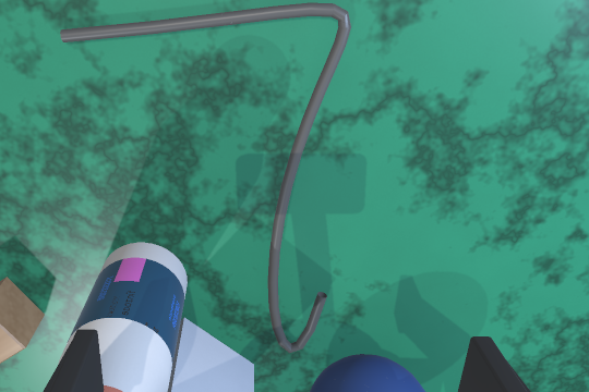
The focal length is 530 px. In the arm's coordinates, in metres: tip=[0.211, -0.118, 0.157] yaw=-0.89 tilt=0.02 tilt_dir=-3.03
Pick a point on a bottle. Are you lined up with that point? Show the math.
Bottle: pixel (136, 317)
Spot straight below the gripper: (268, 201)
Error right in the image ≈ -0.056 m
Error up in the image ≈ -0.026 m
Image right, in the arm's axes = (cos(yaw), sin(yaw)) = (cos(-0.89), sin(-0.89)) = (0.629, -0.777)
Image up, in the arm's axes = (-sin(yaw), cos(yaw)) = (0.777, 0.629)
Move = error right × image right + error up × image up = -0.056 × (0.629, -0.777) + (-0.026) × (0.777, 0.629) = (-0.055, 0.027) m
Target = tip + move = (0.211, -0.118) + (-0.055, 0.027) = (0.156, -0.091) m
Distance to move = √((-0.055)² + 0.027²) = 0.061 m
Lined up (within 0.02 m)? 0.061 ≥ 0.02, so no
